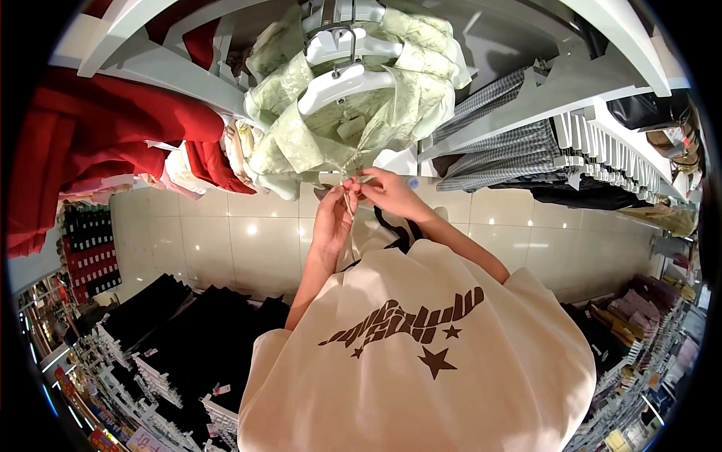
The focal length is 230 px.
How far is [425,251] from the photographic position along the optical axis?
0.380 meters

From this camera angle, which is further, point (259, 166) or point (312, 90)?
point (259, 166)

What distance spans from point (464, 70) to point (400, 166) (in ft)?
3.100

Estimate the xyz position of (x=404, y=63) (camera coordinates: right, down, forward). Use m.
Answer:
(0.062, -0.268, 0.300)

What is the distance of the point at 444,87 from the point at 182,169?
83.8 centimetres

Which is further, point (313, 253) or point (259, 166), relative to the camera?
point (313, 253)

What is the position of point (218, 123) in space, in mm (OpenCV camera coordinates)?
(-240, -173, 294)

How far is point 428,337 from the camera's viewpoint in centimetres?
25.2

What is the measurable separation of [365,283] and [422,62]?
37.1 cm

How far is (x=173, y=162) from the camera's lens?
0.581 m

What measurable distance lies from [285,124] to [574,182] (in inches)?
29.35

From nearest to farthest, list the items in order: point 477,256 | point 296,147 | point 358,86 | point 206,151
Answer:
point 358,86
point 296,147
point 477,256
point 206,151

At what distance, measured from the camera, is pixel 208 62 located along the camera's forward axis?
23.6cm

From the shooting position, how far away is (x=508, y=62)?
0.553 m

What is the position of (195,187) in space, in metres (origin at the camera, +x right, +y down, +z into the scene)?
(-0.668, -0.166, 0.720)

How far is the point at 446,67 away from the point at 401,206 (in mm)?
281

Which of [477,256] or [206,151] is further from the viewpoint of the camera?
[206,151]

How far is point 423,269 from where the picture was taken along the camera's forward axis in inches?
13.98

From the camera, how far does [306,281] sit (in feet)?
1.509

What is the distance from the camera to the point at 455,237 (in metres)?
0.426

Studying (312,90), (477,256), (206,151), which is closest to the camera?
(312,90)

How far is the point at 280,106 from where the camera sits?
0.352 m

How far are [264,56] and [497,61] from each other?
0.775 m
